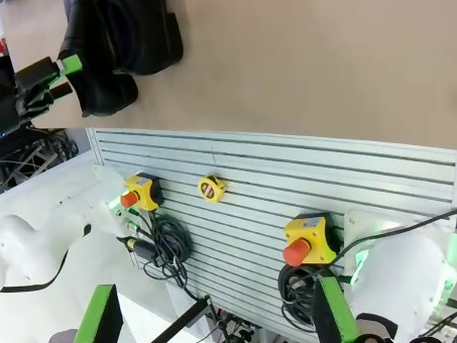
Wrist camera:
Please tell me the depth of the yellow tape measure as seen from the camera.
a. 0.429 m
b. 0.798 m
b. 0.798 m
